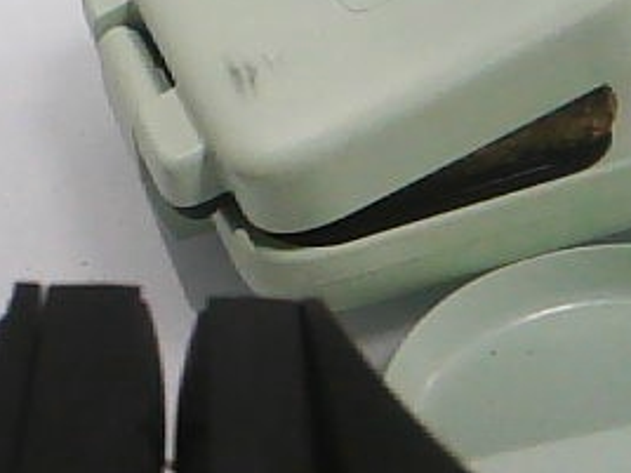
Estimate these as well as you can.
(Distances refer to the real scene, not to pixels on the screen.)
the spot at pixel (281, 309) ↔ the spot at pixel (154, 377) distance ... 0.7 inches.
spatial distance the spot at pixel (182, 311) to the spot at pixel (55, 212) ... 3.9 inches.
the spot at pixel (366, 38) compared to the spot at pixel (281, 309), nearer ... The spot at pixel (281, 309).
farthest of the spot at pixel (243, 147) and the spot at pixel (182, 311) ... The spot at pixel (182, 311).
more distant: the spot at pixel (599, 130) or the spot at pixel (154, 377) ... The spot at pixel (599, 130).
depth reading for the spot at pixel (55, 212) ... 21.0 inches.
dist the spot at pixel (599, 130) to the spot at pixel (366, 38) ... 3.6 inches.
